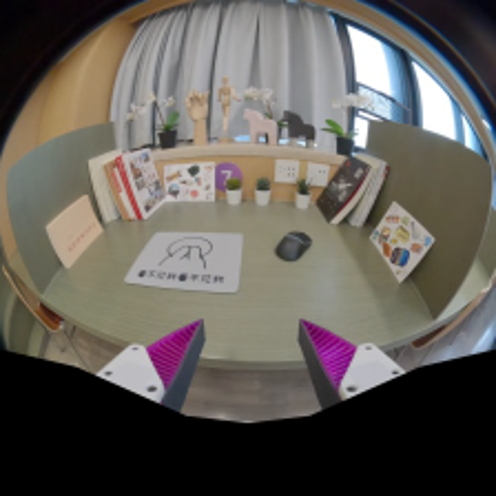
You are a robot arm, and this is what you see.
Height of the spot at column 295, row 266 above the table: 0.0 cm
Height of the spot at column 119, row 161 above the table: 21.7 cm
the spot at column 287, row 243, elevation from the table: 3.1 cm
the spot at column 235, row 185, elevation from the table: 6.9 cm
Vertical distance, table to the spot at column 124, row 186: 12.5 cm
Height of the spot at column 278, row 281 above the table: 0.0 cm
